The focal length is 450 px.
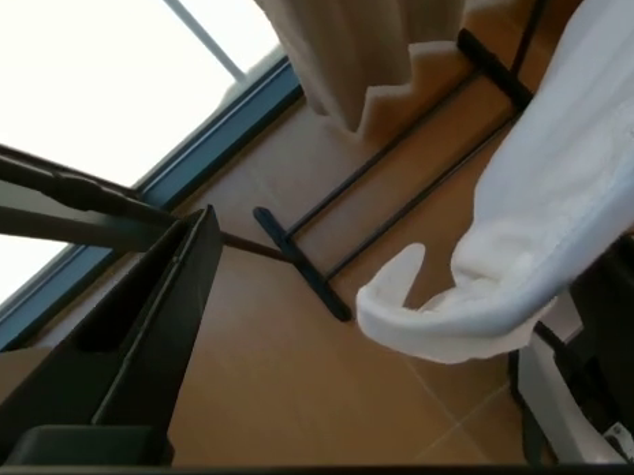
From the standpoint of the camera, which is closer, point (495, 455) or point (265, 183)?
point (495, 455)

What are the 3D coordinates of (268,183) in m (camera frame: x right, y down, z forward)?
(-0.140, -0.158, 1.307)

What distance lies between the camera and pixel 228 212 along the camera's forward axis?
1.33 m

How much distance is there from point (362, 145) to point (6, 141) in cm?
83.3

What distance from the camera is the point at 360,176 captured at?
4.037 feet

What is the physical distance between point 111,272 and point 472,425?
106.6 cm

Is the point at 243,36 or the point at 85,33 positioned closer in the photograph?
the point at 85,33

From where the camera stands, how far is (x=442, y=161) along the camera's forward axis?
1.18 meters

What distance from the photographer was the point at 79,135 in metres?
1.12

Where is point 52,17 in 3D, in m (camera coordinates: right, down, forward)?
(-0.506, -0.424, 0.886)

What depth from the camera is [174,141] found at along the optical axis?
134.2 cm

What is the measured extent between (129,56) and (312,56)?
0.48 metres

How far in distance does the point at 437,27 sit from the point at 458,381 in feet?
3.03

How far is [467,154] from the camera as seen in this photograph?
1.16m

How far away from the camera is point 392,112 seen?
1.24 metres

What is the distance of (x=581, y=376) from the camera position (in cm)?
81.1

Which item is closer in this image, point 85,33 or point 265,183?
point 85,33

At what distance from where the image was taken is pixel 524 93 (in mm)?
1122

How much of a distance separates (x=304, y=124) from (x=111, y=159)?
1.749 ft

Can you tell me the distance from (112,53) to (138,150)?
1.014ft

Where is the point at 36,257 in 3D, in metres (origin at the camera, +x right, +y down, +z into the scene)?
(-0.770, 0.054, 1.277)
